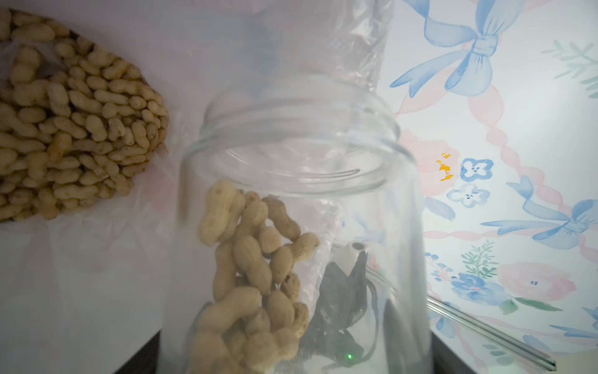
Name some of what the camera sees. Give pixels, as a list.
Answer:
- liner [291, 49]

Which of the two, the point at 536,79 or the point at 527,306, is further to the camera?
the point at 527,306

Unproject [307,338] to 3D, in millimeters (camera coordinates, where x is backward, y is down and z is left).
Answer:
(-69, 46, -4)

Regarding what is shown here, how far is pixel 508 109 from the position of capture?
0.353 metres

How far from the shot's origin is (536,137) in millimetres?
358

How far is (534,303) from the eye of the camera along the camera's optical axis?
0.573 metres

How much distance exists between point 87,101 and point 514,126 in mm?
594

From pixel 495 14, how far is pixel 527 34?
5.0 cm

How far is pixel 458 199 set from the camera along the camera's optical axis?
1.657ft

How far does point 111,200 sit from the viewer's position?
0.231 m

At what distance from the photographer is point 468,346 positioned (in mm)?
736

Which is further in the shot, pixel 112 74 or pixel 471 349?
pixel 471 349

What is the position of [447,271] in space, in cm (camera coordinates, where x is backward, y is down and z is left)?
(-68.0, 24.8, -49.8)

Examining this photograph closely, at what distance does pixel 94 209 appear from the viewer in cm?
22.4

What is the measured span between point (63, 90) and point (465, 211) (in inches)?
28.10

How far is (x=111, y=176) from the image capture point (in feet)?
0.703

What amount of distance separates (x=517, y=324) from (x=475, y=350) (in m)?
0.159

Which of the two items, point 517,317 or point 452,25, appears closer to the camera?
point 452,25
